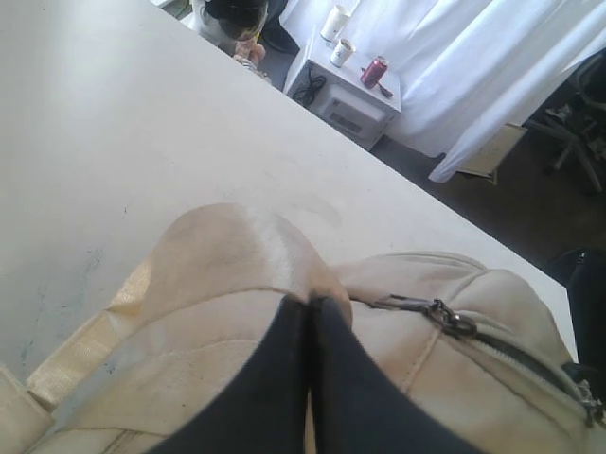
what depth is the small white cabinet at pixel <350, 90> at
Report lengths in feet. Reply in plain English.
I'd say 7.8 feet.
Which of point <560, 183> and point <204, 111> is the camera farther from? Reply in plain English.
Point <560, 183> is more distant.
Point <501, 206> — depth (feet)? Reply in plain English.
Approximately 9.7 feet.
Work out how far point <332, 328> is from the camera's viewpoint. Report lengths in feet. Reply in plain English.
Depth: 0.3 feet.
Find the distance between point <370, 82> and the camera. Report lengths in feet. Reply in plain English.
Looks like 7.9 feet.
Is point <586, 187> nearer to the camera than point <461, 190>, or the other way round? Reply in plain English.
Point <461, 190> is closer to the camera.
